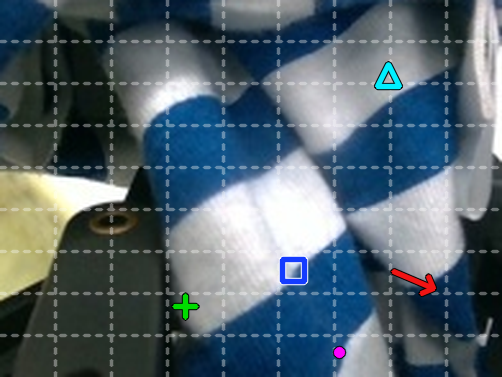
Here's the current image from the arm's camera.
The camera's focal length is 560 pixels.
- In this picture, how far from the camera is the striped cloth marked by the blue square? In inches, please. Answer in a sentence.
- The image puts the striped cloth marked by the blue square at a depth of 2.9 in.
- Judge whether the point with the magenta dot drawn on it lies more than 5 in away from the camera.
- No
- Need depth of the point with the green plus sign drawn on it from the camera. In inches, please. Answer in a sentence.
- Along the camera's viewing axis, the point with the green plus sign drawn on it is 2.8 in out.
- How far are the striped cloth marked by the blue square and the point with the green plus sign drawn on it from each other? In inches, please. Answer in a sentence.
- Measured in 3D, the distance from the striped cloth marked by the blue square to the point with the green plus sign drawn on it is 0.6 in.
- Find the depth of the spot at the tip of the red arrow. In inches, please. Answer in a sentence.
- The depth of the spot at the tip of the red arrow is 3.1 in.
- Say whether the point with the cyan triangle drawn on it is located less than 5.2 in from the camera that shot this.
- Yes
